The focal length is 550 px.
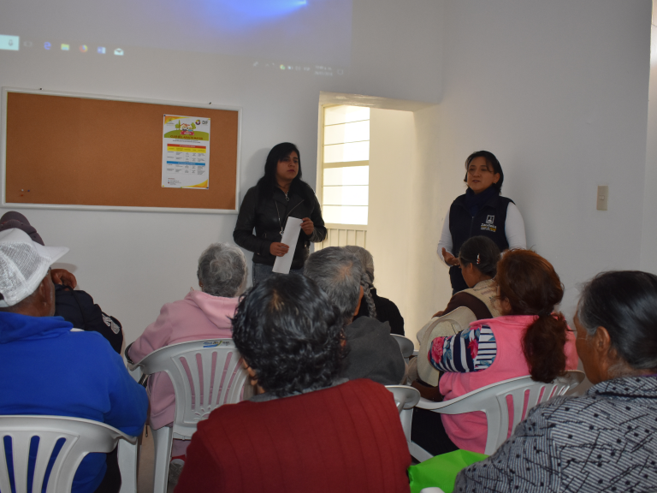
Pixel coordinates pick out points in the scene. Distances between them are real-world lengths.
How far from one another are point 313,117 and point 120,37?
54.0 inches

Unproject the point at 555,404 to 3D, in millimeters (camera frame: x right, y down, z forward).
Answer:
(405, 281, 967)

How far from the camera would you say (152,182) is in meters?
3.71

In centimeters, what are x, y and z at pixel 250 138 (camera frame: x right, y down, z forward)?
(-55, -76, 387)

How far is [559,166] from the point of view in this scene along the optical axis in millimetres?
3241

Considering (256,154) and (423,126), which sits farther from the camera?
(423,126)

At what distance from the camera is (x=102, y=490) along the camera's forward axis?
5.12 feet

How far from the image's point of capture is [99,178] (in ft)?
11.8

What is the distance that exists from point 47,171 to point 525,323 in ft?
10.1

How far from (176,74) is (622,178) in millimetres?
2802

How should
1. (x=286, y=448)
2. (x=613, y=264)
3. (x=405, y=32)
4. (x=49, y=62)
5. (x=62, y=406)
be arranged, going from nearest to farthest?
(x=286, y=448)
(x=62, y=406)
(x=613, y=264)
(x=49, y=62)
(x=405, y=32)

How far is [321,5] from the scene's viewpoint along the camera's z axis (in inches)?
155

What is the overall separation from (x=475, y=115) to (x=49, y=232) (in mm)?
3012

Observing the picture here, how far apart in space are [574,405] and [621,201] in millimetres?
2188

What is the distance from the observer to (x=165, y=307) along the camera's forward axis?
2.06 metres

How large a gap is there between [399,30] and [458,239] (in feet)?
5.51

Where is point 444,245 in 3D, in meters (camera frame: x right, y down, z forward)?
(0.84, -0.01, 3.94)

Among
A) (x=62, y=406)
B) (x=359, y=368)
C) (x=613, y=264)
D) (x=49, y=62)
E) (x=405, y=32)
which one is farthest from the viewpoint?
(x=405, y=32)

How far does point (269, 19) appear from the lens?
3.83 metres

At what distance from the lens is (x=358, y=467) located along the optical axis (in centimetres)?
96

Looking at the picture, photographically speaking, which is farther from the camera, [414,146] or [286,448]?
[414,146]

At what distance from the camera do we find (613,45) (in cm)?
284
